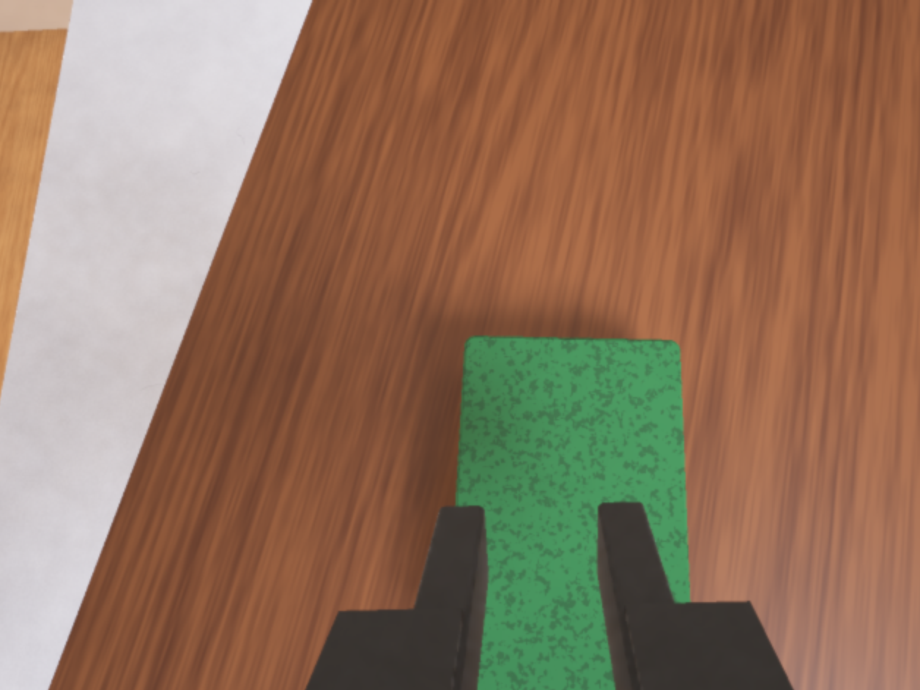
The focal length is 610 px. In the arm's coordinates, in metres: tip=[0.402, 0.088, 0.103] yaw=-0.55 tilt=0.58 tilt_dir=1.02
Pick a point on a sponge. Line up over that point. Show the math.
Sponge: pixel (548, 488)
Spot straight below the gripper: (541, 533)
Offset right in the image ≈ 0.002 m
Offset up in the image ≈ 0.013 m
Image right, in the arm's axes = (cos(yaw), sin(yaw)) = (cos(-0.55), sin(-0.55)) = (0.853, -0.523)
Image up, in the arm's axes = (-sin(yaw), cos(yaw)) = (0.523, 0.853)
Move = offset right · image right + offset up · image up = 0.002 · (0.853, -0.523) + 0.013 · (0.523, 0.853) = (0.009, 0.010) m
New position = tip + move = (0.402, 0.088) + (0.009, 0.010) = (0.411, 0.098) m
Distance to move = √(0.009² + 0.010²) = 0.013 m
Lined up to begin with (within 0.02 m)? 0.013 < 0.02, so yes
